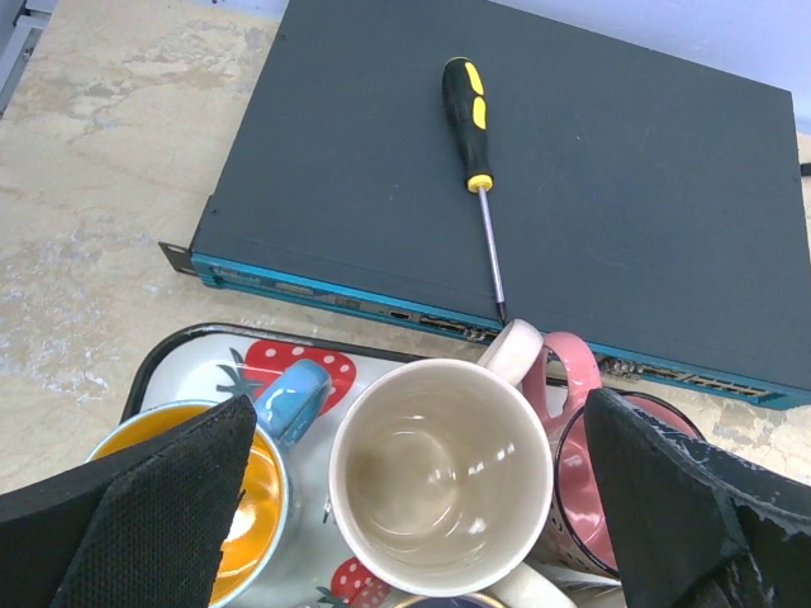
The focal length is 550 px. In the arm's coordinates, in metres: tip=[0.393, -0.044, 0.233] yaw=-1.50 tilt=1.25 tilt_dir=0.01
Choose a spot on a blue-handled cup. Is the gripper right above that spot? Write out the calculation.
Blue-handled cup: pixel (288, 404)
Going straight down, the gripper lands at: (372, 481)
Error right in the image: about -0.046 m
Error up in the image: about 0.024 m
Image right, in the arm's axes = (cos(yaw), sin(yaw)) = (cos(-1.50), sin(-1.50)) = (0.071, -0.997)
Image up, in the arm's axes = (-sin(yaw), cos(yaw)) = (0.997, 0.071)
Move = error right * image right + error up * image up = -0.046 * (0.071, -0.997) + 0.024 * (0.997, 0.071) = (0.021, 0.048) m
Goal = tip + move = (0.393, -0.044) + (0.021, 0.048) = (0.414, 0.004) m
Distance to move = sqrt(0.021^2 + 0.048^2) = 0.052 m
Lined up (within 0.02 m)? 0.052 >= 0.02, so no
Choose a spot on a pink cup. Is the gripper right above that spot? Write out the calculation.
Pink cup: pixel (575, 544)
Going straight down, the gripper lands at: (372, 481)
Error right in the image: about 0.082 m
Error up in the image: about -0.035 m
Image right, in the arm's axes = (cos(yaw), sin(yaw)) = (cos(-1.50), sin(-1.50)) = (0.071, -0.997)
Image up, in the arm's axes = (-sin(yaw), cos(yaw)) = (0.997, 0.071)
Move = error right * image right + error up * image up = 0.082 * (0.071, -0.997) + (-0.035) * (0.997, 0.071) = (-0.029, -0.084) m
Goal = tip + move = (0.393, -0.044) + (-0.029, -0.084) = (0.364, -0.128) m
Distance to move = sqrt((-0.029)^2 + (-0.084)^2) = 0.089 m
Lined up (within 0.02 m)? 0.089 >= 0.02, so no
